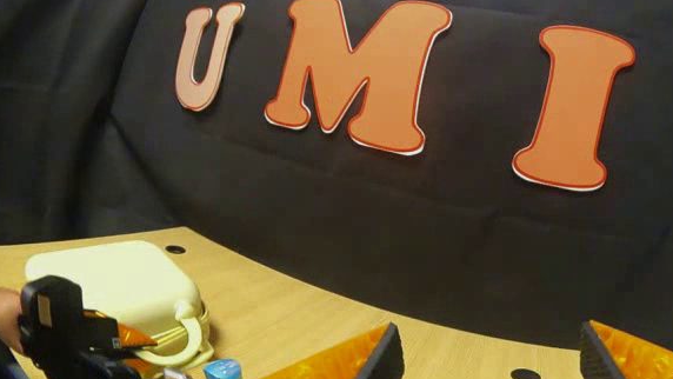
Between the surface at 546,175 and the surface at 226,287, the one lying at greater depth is the surface at 226,287.
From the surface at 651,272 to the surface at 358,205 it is 56 centimetres.
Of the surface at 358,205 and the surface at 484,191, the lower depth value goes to the surface at 484,191.
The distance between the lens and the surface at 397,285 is 73 centimetres.
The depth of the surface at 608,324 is 52 centimetres.
